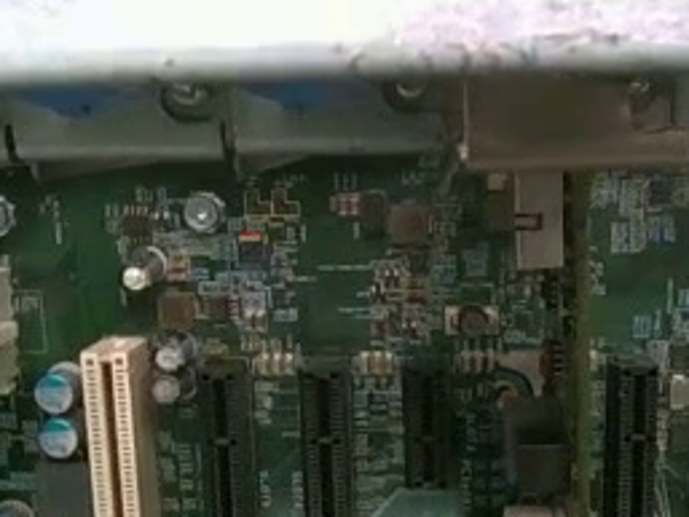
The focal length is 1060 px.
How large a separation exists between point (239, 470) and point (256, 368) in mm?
21

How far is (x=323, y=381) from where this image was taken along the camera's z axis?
20.9 cm

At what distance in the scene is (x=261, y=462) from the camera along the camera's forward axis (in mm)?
218

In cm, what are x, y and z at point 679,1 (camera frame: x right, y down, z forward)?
(1.8, -1.4, 5.6)

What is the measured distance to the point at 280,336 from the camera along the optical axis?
21.5 cm

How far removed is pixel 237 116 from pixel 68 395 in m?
0.128

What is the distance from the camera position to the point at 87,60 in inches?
2.37

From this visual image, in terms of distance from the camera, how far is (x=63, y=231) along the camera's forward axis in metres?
0.217

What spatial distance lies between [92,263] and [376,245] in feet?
0.186

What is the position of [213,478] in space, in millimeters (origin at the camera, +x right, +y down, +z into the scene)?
(-27, 45, 218)

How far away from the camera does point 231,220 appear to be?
0.700ft

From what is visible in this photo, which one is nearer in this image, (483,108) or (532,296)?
(483,108)

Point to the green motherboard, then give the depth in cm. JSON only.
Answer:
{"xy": [400, 397], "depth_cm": 21.3}

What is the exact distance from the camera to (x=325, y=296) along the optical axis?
0.213 metres

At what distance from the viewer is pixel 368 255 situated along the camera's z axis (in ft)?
0.693

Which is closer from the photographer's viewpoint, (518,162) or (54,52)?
(54,52)

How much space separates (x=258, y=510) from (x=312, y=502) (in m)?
0.012

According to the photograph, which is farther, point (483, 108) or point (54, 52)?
point (483, 108)
